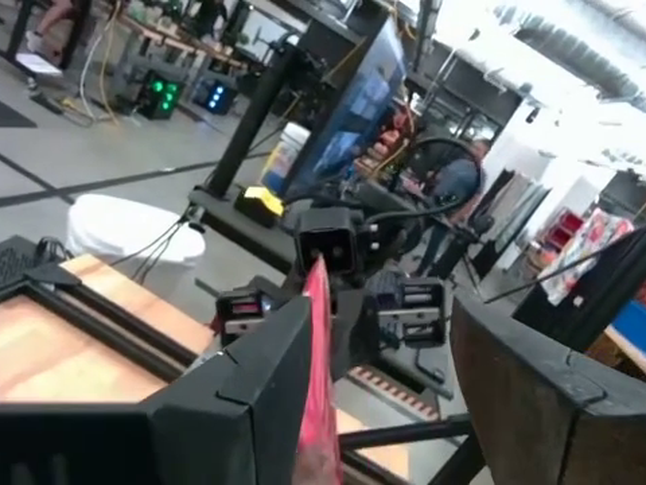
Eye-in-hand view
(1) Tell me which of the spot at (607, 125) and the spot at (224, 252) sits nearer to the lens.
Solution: The spot at (224, 252).
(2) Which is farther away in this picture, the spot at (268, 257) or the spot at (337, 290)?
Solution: The spot at (268, 257).
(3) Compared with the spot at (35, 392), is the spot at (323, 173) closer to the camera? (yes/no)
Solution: No.
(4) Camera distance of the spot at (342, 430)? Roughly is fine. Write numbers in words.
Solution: Seventy-nine centimetres.
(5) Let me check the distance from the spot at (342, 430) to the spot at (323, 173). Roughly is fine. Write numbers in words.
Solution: Fifty-seven centimetres.
